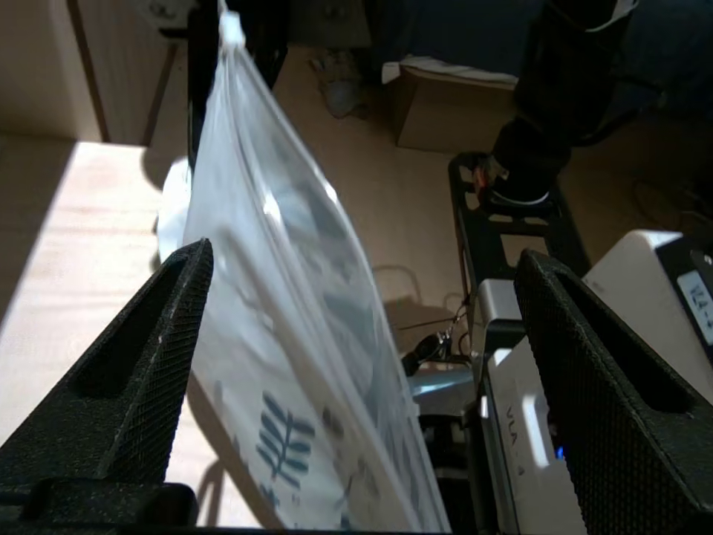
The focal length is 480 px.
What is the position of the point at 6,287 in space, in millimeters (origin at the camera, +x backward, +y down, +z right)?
(-285, 12, -218)

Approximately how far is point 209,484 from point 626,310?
268 mm

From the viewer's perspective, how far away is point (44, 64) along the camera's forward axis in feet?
1.039

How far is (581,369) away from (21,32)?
37.2 centimetres

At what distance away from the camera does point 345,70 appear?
178.3 centimetres

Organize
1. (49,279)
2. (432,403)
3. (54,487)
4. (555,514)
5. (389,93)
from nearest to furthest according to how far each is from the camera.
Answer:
(54,487) < (49,279) < (555,514) < (432,403) < (389,93)

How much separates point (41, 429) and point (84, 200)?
0.318 m

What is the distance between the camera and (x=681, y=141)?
1666mm

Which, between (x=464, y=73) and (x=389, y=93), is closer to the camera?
(x=464, y=73)

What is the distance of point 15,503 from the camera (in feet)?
0.188

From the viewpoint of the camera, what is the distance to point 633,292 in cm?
30.6

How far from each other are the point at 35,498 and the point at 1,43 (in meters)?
0.359

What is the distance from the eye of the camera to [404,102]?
1518mm

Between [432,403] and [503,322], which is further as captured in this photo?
[432,403]

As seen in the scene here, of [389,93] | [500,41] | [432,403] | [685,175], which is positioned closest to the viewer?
[432,403]

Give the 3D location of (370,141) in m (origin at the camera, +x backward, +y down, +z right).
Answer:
(-1.628, -0.421, 0.042)

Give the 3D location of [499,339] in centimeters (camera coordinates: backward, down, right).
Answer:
(-52.0, 7.6, 15.0)

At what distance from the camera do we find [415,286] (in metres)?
1.313

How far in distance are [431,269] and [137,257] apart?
1.106 meters

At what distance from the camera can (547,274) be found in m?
0.113

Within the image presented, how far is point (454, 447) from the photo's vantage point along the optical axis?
0.873 m

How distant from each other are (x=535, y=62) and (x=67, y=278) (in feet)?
1.562

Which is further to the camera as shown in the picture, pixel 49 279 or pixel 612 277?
pixel 612 277
